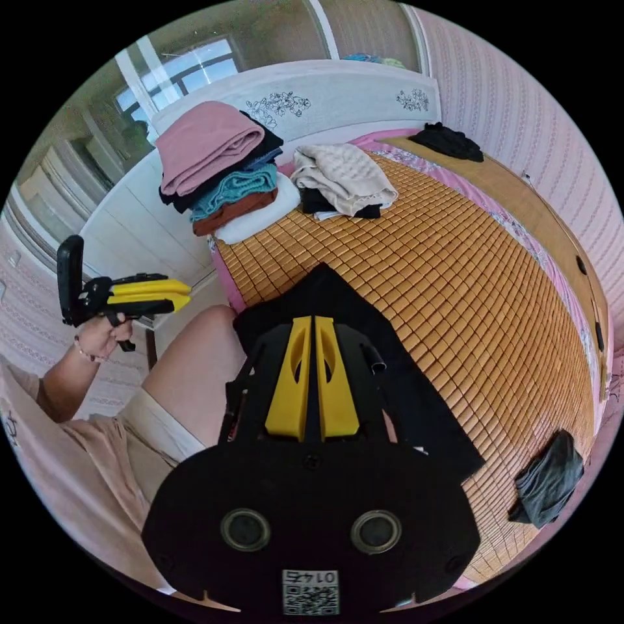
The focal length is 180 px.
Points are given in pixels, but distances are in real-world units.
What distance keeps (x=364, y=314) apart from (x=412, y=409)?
0.191 m

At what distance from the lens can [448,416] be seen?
0.238 m

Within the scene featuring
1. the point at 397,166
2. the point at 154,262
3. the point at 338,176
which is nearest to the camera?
the point at 338,176

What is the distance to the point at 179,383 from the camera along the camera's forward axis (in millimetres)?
308

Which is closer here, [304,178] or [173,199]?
[173,199]

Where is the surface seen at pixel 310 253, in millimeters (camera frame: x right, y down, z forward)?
(-8, -171, 466)

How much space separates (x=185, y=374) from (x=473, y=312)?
0.661 m

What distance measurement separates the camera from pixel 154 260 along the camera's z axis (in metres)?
0.937

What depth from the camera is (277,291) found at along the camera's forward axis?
0.440 metres

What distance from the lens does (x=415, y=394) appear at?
26.8cm

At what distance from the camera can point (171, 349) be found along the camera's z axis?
0.345 m

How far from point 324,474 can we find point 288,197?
61.4 centimetres

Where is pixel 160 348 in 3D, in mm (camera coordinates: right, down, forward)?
(-1319, 260, 1237)

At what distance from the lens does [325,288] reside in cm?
36.3

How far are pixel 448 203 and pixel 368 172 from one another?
31.7 centimetres

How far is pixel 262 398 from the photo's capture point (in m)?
0.068

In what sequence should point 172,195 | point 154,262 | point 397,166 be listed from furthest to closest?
point 154,262
point 397,166
point 172,195

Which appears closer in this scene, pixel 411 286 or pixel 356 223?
pixel 411 286

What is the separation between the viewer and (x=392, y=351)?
29.8 centimetres

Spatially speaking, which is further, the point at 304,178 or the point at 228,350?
the point at 304,178

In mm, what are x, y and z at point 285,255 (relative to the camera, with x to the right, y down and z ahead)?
(-76, -172, 480)

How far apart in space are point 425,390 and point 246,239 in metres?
0.626

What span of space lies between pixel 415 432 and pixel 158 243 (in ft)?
4.888
